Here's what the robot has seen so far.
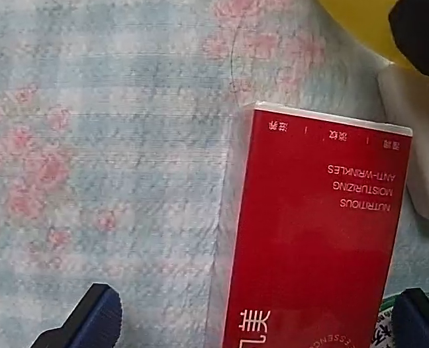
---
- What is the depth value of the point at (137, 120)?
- around 4.7 inches
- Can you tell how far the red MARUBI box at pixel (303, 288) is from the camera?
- around 3.7 inches
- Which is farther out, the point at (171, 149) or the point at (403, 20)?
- the point at (171, 149)
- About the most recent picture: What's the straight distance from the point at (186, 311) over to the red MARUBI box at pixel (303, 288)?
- around 1.9 inches
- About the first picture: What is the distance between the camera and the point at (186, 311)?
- around 5.0 inches
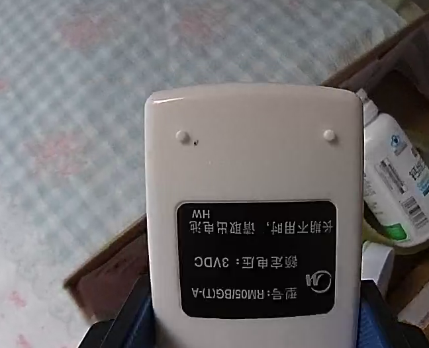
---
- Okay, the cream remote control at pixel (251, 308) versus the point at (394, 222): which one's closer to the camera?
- the cream remote control at pixel (251, 308)
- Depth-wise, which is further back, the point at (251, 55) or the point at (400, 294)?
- the point at (251, 55)
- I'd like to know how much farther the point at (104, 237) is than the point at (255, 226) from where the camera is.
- around 8.5 inches
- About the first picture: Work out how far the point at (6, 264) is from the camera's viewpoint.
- around 4.9 inches
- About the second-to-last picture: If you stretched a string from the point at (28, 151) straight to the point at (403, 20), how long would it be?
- around 4.4 inches
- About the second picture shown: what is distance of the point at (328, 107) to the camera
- around 3.8 inches
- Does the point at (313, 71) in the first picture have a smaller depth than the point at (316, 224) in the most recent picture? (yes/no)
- no
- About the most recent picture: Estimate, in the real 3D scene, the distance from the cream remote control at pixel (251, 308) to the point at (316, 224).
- around 1.0 inches
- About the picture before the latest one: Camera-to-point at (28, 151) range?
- around 4.7 inches
